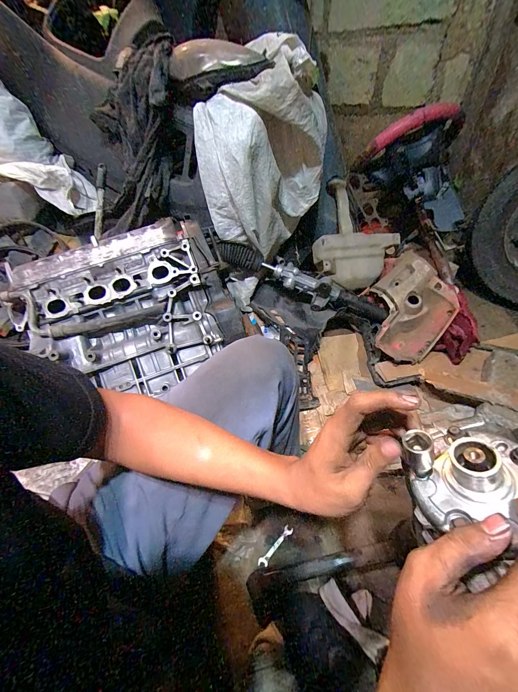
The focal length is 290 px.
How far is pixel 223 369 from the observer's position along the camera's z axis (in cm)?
39.9

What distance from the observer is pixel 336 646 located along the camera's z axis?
1.604 ft

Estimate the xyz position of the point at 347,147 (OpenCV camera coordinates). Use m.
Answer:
(0.387, -0.864, 1.247)

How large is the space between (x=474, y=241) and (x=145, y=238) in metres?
1.213

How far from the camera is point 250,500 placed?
2.403ft

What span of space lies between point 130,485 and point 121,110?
3.258 feet

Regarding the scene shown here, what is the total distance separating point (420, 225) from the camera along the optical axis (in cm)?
100.6

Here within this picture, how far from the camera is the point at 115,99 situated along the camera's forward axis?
2.715 feet

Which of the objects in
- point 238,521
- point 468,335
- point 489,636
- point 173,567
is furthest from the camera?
point 468,335

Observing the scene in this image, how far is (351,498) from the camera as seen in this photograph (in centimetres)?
24.1

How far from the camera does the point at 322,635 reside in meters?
0.510

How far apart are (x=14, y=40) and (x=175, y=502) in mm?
1544

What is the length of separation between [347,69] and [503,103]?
1.807 ft

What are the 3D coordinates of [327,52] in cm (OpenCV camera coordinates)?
(24.9, -106.3, 103.7)

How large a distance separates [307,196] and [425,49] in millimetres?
672

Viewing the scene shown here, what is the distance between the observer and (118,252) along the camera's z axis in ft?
2.337

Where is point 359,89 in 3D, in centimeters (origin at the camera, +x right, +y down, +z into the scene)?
(37.9, -96.0, 107.2)

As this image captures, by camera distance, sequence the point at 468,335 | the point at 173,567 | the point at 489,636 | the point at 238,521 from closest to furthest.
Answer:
the point at 489,636 → the point at 173,567 → the point at 238,521 → the point at 468,335

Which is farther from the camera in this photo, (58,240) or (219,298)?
(58,240)

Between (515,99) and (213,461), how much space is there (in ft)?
4.838

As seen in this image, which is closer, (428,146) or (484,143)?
(428,146)

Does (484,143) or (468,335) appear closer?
(468,335)

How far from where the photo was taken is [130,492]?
381 millimetres
